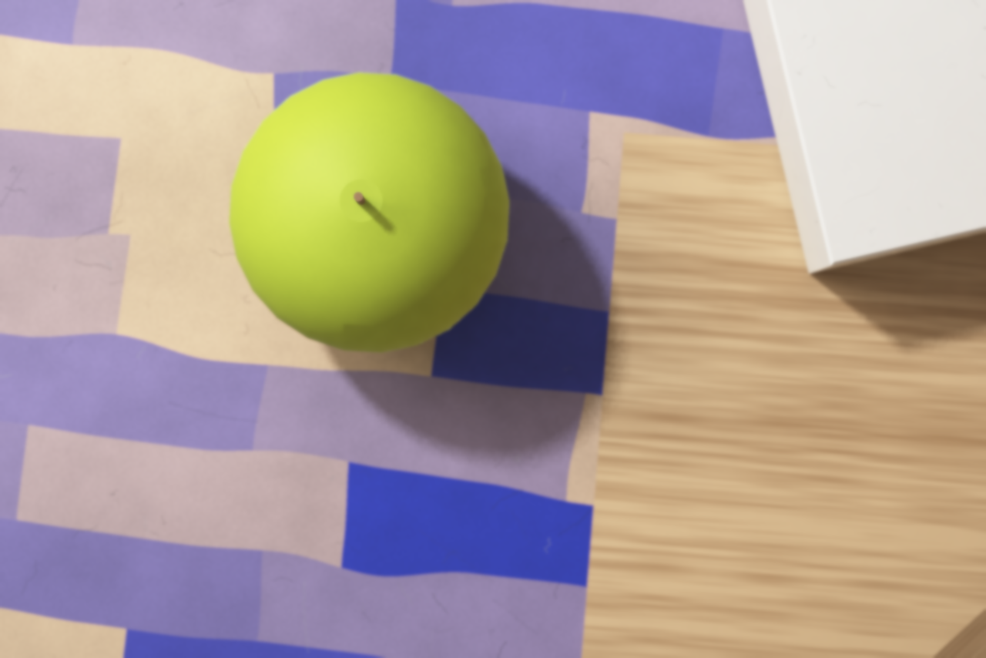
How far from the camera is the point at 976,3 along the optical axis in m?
0.526

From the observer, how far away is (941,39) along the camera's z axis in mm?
526

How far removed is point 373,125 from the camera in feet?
1.622

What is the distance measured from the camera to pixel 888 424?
0.560 m

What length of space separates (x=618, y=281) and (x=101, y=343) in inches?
6.28

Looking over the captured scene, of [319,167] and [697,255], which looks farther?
[697,255]

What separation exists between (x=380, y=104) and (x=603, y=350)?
0.113 meters

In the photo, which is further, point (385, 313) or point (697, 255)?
point (697, 255)

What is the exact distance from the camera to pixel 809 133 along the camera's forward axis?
525 mm

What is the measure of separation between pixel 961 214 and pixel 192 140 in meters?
0.231

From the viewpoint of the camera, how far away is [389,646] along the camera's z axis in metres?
0.559

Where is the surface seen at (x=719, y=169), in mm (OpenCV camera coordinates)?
(70, -49, 563)

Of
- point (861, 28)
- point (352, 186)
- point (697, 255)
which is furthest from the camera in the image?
point (697, 255)

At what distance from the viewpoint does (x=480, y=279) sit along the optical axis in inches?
20.12

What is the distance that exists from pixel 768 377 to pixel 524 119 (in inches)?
4.29

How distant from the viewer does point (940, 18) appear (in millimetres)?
526

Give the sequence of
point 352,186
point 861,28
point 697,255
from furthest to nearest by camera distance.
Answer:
1. point 697,255
2. point 861,28
3. point 352,186

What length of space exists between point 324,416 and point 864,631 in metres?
0.177

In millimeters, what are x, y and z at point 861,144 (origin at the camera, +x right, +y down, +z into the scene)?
(105, -53, 525)

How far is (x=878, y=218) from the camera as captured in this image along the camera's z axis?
1.719ft

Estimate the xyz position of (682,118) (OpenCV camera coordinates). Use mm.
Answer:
(58, -65, 564)

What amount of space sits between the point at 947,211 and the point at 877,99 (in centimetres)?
3.8

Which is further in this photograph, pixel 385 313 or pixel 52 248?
pixel 52 248
